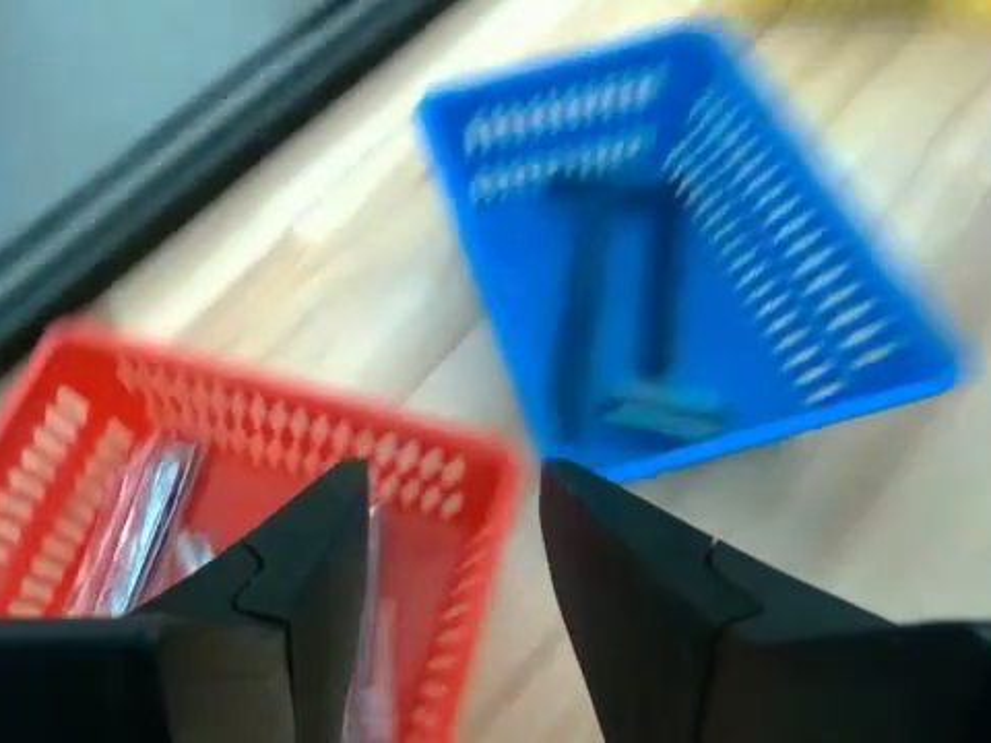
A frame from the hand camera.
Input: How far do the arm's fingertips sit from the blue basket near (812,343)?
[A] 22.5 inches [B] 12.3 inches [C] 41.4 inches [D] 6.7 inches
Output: D
